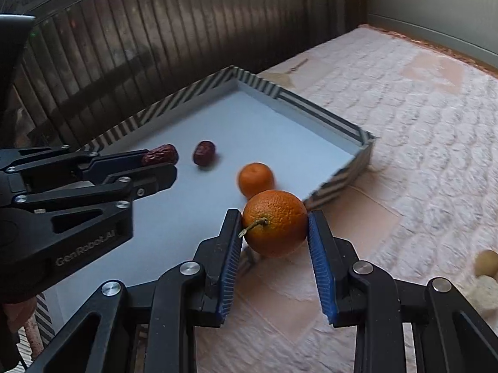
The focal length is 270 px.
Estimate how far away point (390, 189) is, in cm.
22.1
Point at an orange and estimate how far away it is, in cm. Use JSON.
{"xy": [273, 218], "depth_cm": 11.1}
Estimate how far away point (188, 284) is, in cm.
7.1
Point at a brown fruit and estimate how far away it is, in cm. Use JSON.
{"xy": [166, 153], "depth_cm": 17.7}
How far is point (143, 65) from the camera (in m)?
0.373
